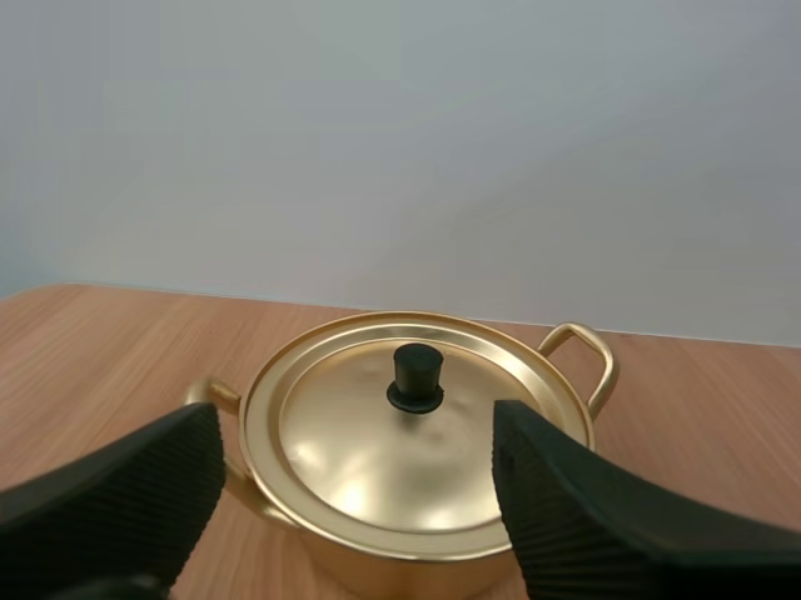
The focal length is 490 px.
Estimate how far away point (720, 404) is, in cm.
36.4
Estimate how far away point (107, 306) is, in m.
0.410
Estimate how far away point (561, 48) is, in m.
0.335
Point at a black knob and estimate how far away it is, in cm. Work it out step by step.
Location: (417, 376)
Opposite edges: (414, 343), (414, 413)
Size in pixels = 413 - 343 = 70 px
Actual size ≈ 3.2 cm
Depth = focal length × actual size / size in pixels = 490 × 3.2 / 70 = 22.4 cm
